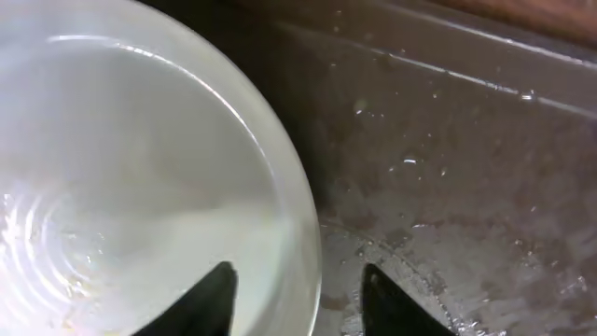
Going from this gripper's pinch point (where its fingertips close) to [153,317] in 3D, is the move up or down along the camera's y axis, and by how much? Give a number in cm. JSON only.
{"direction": "down", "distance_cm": 2.9}

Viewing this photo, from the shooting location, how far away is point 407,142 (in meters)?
0.121

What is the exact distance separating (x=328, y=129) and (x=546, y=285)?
111 mm

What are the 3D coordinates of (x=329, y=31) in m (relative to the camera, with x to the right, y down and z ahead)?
(0.013, -0.053, 0.117)

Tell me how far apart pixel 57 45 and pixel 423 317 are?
0.153 m

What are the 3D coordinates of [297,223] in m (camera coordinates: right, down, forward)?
(0.001, 0.022, 0.118)

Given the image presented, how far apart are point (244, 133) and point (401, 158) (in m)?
0.063

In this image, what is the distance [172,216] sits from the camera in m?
0.122

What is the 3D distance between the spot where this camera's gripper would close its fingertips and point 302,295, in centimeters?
3.0

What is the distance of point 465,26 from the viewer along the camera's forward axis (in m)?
0.116

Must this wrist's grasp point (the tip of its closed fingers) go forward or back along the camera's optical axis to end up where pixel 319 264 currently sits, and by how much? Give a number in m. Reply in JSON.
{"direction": "forward", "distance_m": 0.026}

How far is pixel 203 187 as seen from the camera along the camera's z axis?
0.392 feet

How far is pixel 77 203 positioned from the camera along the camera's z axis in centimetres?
12.4

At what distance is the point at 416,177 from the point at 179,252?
0.101 metres

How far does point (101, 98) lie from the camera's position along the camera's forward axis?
118 mm

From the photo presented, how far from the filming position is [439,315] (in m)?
0.127

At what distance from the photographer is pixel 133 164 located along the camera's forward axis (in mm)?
120

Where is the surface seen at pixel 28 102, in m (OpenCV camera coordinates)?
(-0.107, -0.026, 0.120)

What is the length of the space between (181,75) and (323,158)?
0.208ft

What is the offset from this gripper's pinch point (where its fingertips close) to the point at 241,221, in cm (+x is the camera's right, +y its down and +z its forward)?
(-2.2, -1.3, 2.6)

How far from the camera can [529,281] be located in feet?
0.409

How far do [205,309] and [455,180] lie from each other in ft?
0.341
